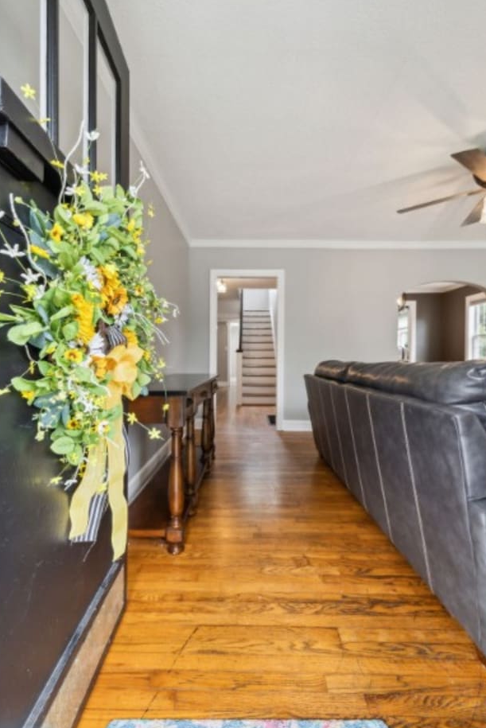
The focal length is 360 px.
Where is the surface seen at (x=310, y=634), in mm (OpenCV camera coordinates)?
(232, 930, 1253)

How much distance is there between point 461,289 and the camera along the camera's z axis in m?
7.31

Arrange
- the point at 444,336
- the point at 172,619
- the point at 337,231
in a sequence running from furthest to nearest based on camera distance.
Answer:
1. the point at 444,336
2. the point at 337,231
3. the point at 172,619

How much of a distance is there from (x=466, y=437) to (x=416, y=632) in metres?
0.75

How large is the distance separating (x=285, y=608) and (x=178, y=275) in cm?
336

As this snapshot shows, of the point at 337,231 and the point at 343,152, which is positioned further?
the point at 337,231

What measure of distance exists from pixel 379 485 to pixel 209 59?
230 centimetres

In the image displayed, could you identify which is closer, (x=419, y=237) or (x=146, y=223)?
(x=146, y=223)

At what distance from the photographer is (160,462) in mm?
3058

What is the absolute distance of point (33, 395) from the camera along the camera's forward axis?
2.28 feet

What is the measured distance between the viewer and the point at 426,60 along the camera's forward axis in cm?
185

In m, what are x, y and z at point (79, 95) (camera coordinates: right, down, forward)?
(-0.71, -1.16, 1.55)

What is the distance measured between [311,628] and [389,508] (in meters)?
0.63

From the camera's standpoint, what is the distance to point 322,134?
2.47 meters

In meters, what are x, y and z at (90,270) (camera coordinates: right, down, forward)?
(-0.31, -0.19, 0.74)

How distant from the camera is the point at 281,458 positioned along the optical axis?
3.38 m

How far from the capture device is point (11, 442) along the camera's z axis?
69 cm

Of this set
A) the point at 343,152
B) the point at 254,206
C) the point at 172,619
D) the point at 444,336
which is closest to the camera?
the point at 172,619

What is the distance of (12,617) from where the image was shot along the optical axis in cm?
68

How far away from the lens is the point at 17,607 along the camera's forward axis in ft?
2.28

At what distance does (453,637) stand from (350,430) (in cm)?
103

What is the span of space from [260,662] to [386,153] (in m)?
3.15

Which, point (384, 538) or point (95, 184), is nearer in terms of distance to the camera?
point (95, 184)
